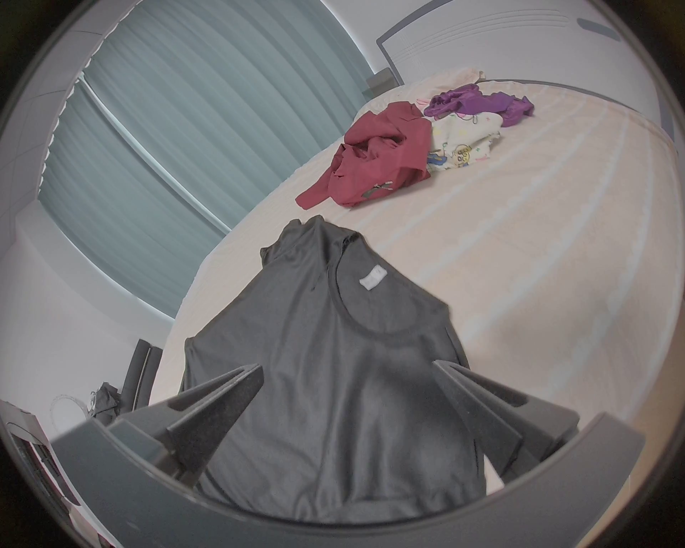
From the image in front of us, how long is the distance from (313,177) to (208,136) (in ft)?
3.727

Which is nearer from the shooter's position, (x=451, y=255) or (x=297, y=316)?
(x=451, y=255)

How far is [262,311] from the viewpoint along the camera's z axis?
1.030 feet

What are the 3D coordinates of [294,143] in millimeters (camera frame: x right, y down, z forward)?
(-378, -1029, 1243)

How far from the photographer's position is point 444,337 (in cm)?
14.0

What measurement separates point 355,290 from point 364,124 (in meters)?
0.372

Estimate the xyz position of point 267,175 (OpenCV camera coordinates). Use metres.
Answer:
(-0.614, -0.807, 1.337)

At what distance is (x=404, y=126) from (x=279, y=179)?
1.389m

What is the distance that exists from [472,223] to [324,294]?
20.6 cm

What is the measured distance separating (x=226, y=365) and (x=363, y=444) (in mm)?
288

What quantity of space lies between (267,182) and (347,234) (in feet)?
4.694

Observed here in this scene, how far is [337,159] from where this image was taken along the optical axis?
1.315 feet

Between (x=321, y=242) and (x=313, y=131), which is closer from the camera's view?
(x=321, y=242)

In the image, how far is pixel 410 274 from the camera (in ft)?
0.652

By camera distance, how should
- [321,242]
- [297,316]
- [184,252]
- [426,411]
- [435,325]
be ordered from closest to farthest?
[426,411], [435,325], [297,316], [321,242], [184,252]

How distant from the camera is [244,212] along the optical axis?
146.4 centimetres

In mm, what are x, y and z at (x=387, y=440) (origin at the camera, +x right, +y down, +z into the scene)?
(35, 130, 113)

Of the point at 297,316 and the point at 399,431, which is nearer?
the point at 399,431

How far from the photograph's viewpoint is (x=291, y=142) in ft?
4.054

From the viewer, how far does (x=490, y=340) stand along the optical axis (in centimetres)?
11.8

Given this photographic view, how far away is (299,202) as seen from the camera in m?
0.472

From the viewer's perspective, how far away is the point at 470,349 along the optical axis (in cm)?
12.5

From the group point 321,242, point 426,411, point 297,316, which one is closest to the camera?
point 426,411
